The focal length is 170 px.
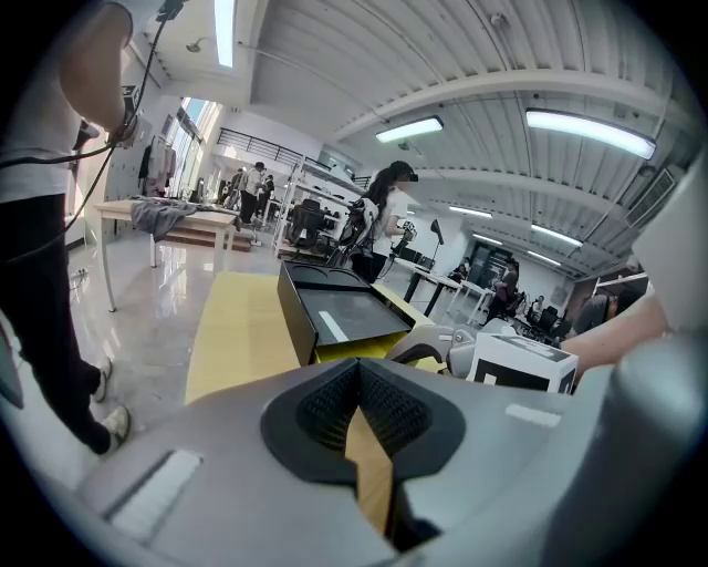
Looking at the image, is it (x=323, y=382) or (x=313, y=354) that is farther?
(x=313, y=354)

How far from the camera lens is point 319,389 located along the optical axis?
0.224 feet

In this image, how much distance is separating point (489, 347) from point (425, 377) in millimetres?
92

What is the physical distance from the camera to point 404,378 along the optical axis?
0.075 metres

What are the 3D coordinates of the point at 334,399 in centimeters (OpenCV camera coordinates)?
(-1.2, 6.5, 7.9)

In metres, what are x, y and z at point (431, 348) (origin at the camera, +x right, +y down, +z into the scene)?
(0.085, 0.078, 0.174)

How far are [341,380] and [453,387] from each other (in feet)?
0.187

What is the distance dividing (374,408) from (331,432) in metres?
0.029

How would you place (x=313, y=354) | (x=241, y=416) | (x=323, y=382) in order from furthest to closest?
1. (x=313, y=354)
2. (x=323, y=382)
3. (x=241, y=416)

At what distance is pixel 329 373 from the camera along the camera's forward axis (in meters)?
0.081

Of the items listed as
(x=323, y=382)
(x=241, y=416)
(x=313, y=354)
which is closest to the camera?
(x=241, y=416)

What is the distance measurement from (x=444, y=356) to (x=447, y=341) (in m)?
0.016

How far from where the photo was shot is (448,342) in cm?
16.1

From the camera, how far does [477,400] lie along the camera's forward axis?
0.171 ft

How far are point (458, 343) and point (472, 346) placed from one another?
19mm

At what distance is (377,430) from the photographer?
81mm

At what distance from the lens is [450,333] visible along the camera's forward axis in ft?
0.536

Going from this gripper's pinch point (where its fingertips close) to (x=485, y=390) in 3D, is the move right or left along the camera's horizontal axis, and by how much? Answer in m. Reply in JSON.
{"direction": "right", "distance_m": 0.050}

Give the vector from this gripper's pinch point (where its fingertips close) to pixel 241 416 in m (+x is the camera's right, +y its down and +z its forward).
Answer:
(-0.052, -0.002, -0.065)

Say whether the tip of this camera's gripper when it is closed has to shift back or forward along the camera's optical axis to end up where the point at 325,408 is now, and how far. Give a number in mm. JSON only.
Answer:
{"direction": "back", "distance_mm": 37}

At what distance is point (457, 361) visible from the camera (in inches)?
5.40

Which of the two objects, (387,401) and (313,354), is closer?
(387,401)

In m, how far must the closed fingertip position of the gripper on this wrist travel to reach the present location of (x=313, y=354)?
0.163

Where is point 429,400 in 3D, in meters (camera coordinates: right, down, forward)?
(0.031, 0.051, 0.059)

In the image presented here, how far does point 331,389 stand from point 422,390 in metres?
0.044

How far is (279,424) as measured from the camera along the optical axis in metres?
0.047
